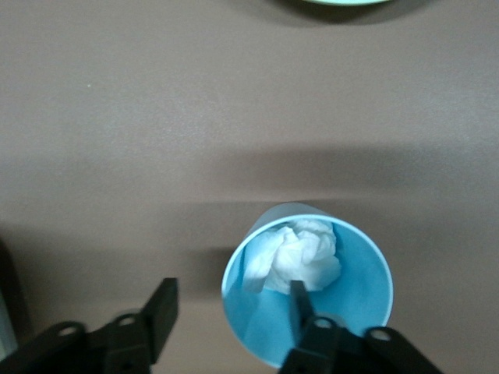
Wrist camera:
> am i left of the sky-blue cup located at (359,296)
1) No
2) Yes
2)
